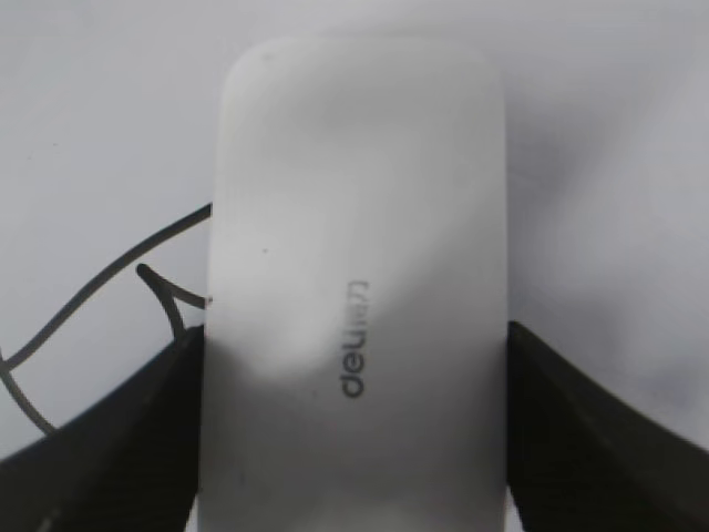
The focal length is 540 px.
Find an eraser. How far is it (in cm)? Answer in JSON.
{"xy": [355, 278], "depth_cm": 10.4}
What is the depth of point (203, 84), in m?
0.163
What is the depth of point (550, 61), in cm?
16.8
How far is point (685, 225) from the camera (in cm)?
16.2
